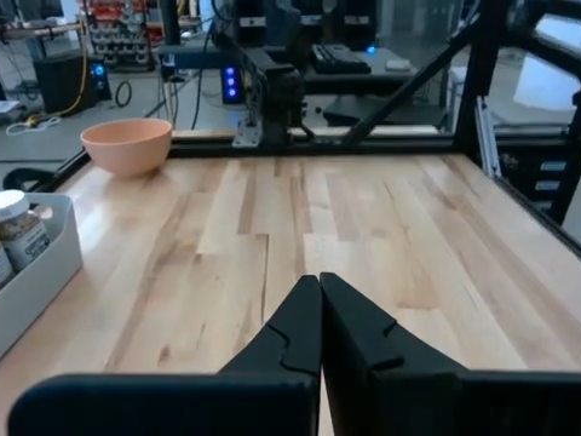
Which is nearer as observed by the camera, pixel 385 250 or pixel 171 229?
pixel 385 250

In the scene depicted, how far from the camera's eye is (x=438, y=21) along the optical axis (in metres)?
2.85

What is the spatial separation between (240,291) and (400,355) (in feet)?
1.18

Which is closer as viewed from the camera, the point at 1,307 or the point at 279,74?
the point at 1,307

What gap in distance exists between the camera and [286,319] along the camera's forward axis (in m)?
0.08

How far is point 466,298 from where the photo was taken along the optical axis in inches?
15.73

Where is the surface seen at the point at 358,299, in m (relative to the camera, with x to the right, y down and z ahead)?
(0.015, 0.018, 0.087)

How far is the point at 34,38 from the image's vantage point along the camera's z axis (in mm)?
4311

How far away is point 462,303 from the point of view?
0.39 metres

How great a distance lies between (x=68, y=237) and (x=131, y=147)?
23.8cm

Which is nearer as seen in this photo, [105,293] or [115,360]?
[115,360]

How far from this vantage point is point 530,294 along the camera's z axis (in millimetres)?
403

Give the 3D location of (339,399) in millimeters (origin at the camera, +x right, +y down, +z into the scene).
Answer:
(10, 37, 80)

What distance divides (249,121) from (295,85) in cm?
20.0

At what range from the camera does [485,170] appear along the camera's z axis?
681mm

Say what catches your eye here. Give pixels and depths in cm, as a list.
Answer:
- table [289, 248]: 48.0 cm

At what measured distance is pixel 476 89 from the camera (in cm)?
70.2

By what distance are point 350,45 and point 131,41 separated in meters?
5.89
